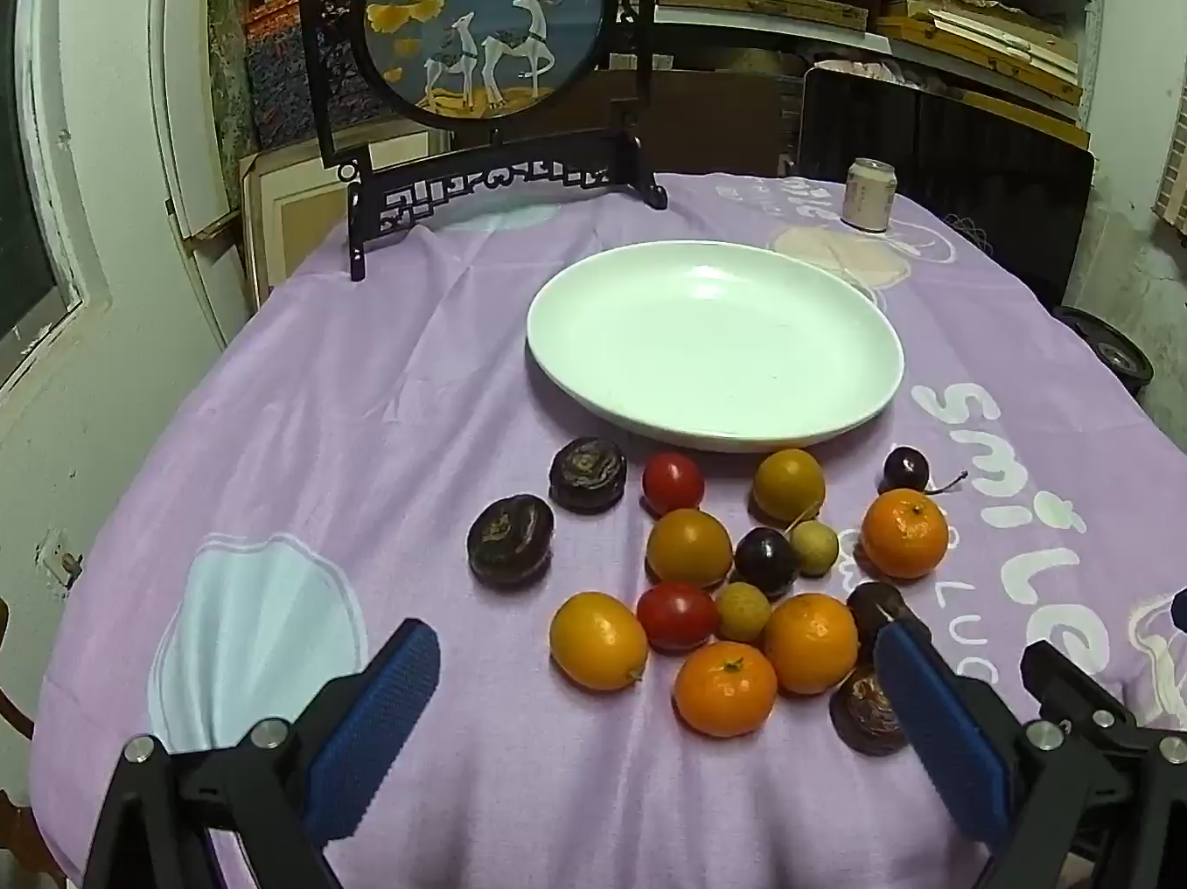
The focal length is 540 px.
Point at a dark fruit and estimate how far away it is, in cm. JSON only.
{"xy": [512, 534], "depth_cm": 22.5}
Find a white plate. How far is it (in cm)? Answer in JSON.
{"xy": [710, 345], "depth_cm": 37.1}
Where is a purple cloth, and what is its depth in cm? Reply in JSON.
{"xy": [555, 854], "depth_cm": 15.0}
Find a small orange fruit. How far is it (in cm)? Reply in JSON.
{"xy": [725, 684], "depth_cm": 18.2}
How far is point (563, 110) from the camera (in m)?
1.06
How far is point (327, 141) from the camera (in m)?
0.41
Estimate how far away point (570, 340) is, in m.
0.36
